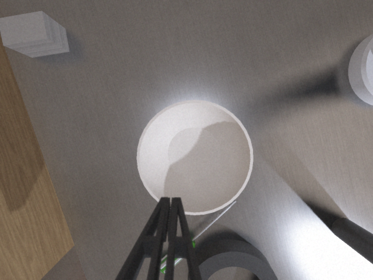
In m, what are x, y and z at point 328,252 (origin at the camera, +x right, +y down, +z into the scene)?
(0.186, 0.147, 0.243)

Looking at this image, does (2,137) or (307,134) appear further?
(2,137)

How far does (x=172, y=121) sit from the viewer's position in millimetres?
221

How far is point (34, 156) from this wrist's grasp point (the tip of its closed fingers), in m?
0.69

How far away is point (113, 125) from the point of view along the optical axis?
239mm

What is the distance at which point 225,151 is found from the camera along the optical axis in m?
0.23

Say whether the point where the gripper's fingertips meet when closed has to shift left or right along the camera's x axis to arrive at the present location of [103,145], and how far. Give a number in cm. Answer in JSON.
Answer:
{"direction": "left", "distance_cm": 9.8}

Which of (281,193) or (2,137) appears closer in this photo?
(281,193)

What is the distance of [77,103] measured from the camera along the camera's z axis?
0.24 metres

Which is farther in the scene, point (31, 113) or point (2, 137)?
point (2, 137)

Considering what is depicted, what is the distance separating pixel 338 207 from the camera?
0.24 m

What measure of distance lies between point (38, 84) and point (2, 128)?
1.452ft

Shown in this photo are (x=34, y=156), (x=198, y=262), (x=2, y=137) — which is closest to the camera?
(x=198, y=262)

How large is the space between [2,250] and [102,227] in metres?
0.41

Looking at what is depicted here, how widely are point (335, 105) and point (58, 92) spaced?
347mm

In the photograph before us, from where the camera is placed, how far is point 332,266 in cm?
24.5

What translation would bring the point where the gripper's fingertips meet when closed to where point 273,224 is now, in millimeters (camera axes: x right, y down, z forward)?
(123, 73, 133)

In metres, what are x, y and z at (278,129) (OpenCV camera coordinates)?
(0.115, -0.013, 0.233)

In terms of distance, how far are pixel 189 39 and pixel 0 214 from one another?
1.986 ft

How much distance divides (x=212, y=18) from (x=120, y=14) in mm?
112

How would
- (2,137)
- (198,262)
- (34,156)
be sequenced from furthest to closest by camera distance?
(34,156) → (2,137) → (198,262)

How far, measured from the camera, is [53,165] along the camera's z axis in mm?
246

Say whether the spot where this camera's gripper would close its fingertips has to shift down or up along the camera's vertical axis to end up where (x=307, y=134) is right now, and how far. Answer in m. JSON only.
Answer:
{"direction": "up", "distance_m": 0.043}

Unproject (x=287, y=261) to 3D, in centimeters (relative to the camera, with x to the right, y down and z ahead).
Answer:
(13.4, 16.1, 24.6)

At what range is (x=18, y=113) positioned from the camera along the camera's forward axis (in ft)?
1.93

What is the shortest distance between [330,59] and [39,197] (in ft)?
2.54

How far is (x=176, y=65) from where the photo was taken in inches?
9.08
